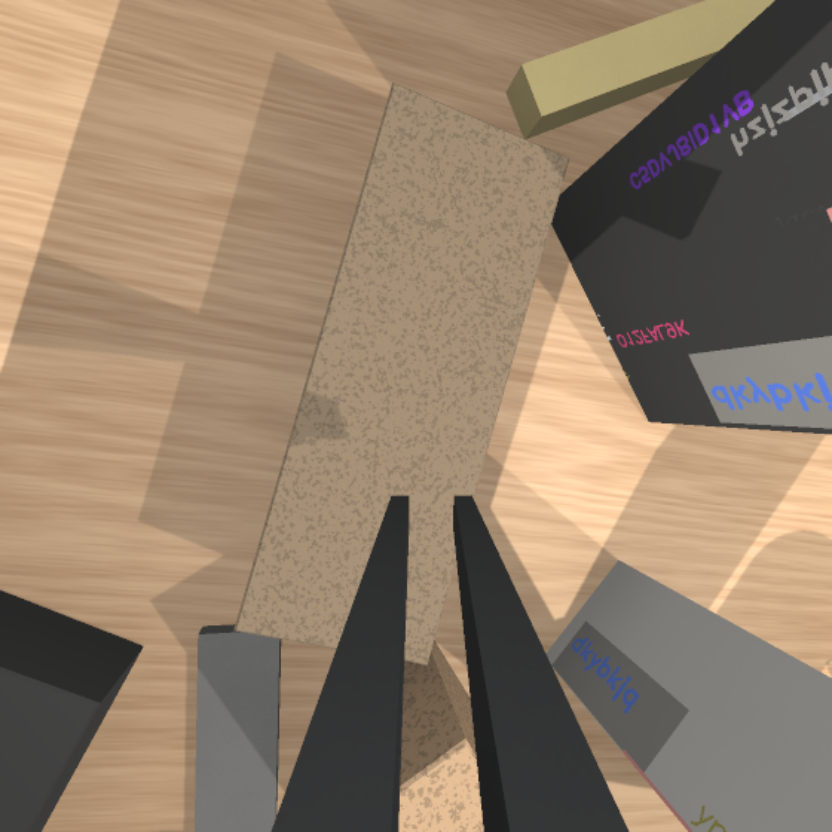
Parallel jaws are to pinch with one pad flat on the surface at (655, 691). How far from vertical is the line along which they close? 90°.
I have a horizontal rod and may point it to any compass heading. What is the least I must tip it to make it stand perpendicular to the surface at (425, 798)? 90°.
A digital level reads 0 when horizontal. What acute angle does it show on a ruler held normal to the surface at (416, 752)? 0°.
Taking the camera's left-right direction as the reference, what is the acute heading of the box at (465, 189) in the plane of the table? 74°.
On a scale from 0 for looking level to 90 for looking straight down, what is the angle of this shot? 79°.
